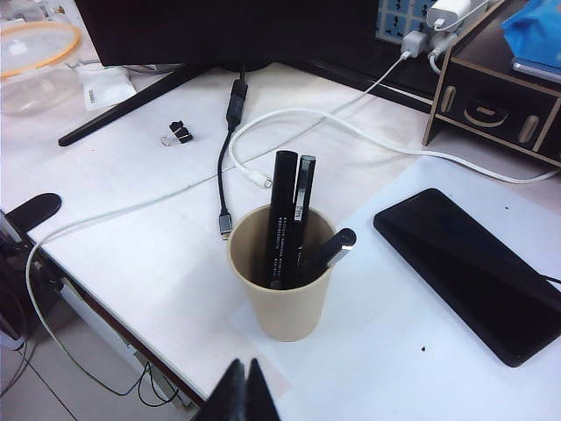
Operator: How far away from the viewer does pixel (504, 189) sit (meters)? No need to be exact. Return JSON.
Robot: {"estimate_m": 0.42}
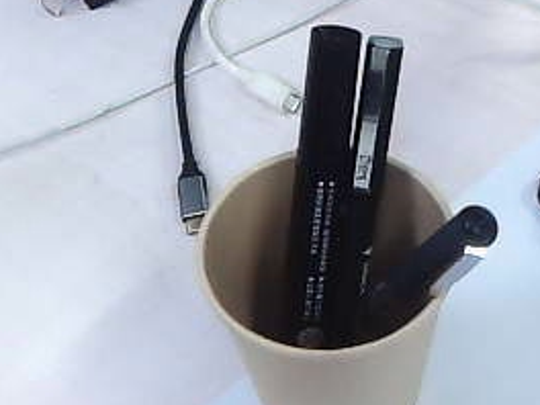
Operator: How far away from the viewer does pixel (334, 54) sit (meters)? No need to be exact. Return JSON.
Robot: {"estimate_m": 0.27}
